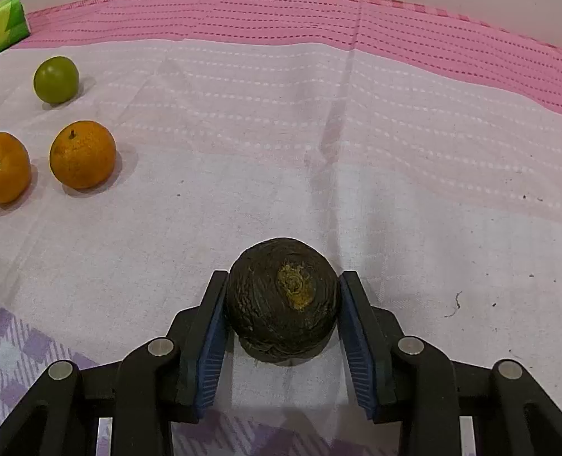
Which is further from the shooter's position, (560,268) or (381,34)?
(381,34)

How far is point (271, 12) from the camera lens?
279 millimetres

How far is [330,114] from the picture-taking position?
18.3cm

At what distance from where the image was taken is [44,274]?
5.09 inches

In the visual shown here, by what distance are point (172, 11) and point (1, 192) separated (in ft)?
0.855

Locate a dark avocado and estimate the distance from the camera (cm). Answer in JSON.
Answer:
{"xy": [281, 297], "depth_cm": 9.9}

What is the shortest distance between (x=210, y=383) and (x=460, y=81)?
252 millimetres

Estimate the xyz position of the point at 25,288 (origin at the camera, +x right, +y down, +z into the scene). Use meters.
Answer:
(-0.117, 0.031, 0.125)

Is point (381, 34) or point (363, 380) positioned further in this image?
point (381, 34)

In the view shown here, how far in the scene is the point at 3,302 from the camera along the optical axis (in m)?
0.119

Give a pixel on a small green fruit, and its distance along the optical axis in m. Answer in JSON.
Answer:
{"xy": [56, 79], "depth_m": 0.186}

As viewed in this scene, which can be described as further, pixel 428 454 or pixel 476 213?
pixel 476 213

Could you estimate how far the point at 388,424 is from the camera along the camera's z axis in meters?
0.098

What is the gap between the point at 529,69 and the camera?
23.7 cm

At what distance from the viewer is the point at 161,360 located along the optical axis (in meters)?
0.074

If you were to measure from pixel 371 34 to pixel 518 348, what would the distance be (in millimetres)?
257

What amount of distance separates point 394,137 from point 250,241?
0.319ft

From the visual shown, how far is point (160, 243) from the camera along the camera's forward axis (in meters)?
0.140

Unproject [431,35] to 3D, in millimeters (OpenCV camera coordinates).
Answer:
(139, -173, 256)
